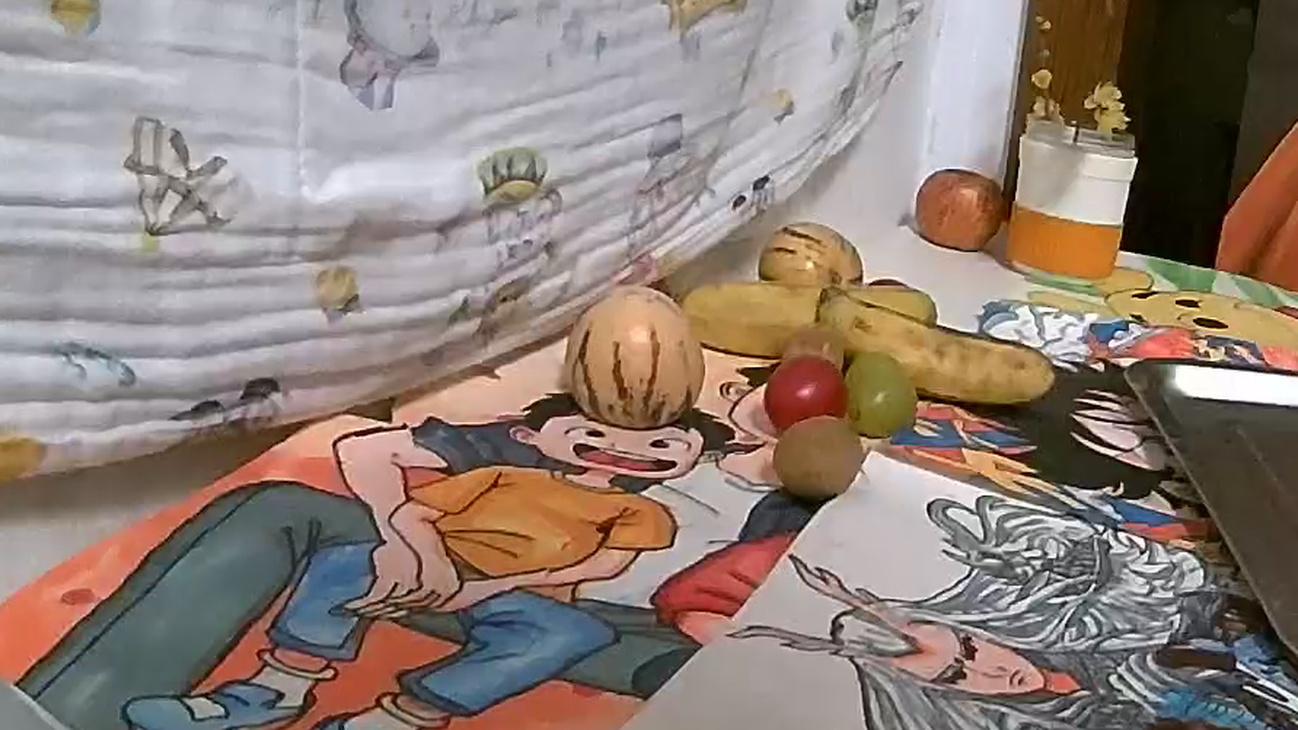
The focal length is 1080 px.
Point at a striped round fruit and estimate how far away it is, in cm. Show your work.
Pixel: (631, 363)
Opposite edges: (634, 287), (634, 429)
Span in pixels = 429 - 287 = 142 px
True span ≈ 5.0 cm
Distance = focal length × true span / span in pixels = 1080 × 5.0 / 142 = 38.0 cm
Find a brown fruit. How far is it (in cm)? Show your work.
Pixel: (962, 204)
Opposite edges: (916, 198), (1002, 220)
Span in pixels = √((1002 - 916)² + (220 - 198)²) = 89 px
True span ≈ 6.4 cm
Distance = focal length × true span / span in pixels = 1080 × 6.4 / 89 = 77.7 cm
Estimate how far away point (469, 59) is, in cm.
30.1
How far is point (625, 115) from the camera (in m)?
0.386
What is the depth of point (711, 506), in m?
0.334
